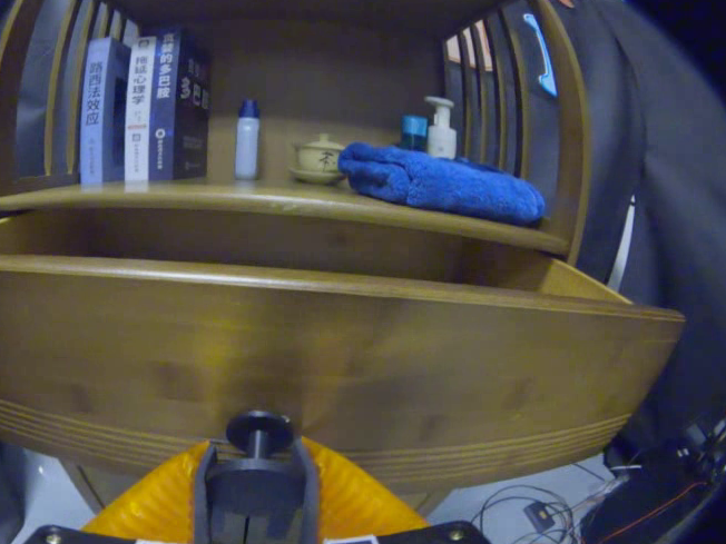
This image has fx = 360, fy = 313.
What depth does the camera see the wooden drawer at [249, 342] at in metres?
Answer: 0.133
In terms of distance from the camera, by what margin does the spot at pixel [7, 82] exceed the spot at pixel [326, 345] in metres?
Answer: 0.027
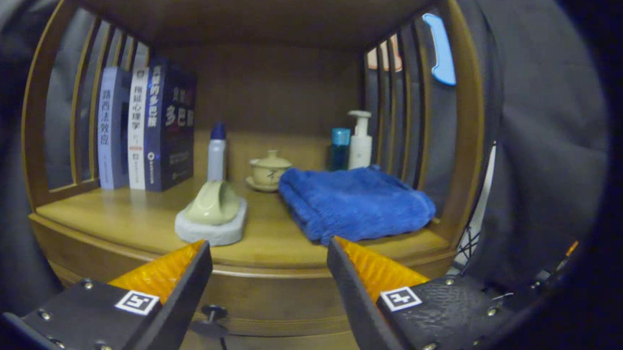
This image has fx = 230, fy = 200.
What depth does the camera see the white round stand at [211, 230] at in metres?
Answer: 0.212
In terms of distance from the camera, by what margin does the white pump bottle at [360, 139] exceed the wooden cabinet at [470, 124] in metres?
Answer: 0.240
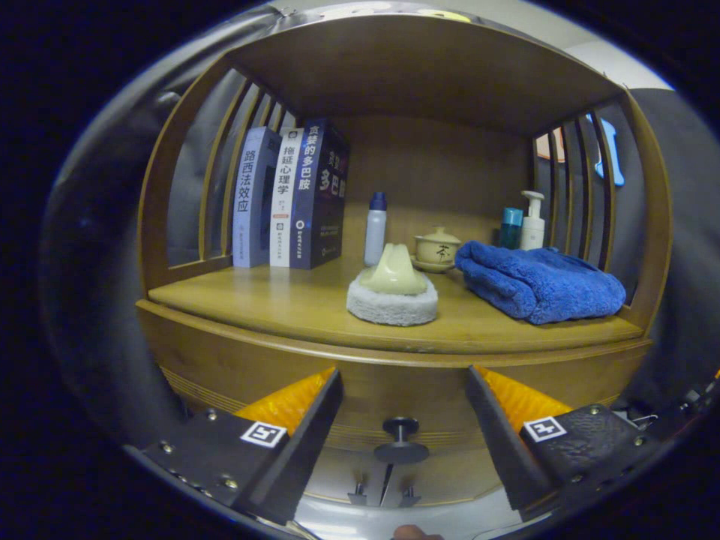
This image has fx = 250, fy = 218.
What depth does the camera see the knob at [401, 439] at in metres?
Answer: 0.125
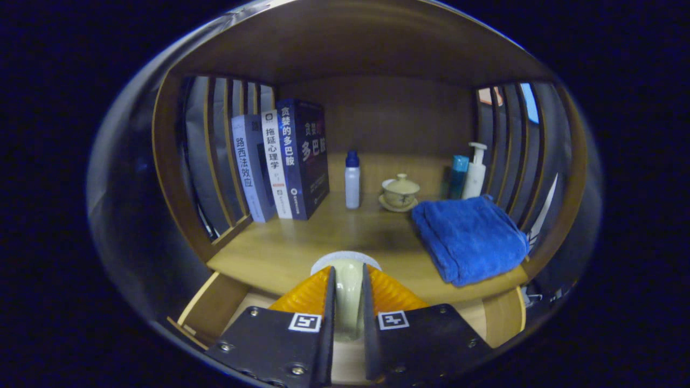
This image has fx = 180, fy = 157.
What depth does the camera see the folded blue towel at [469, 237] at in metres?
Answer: 0.195
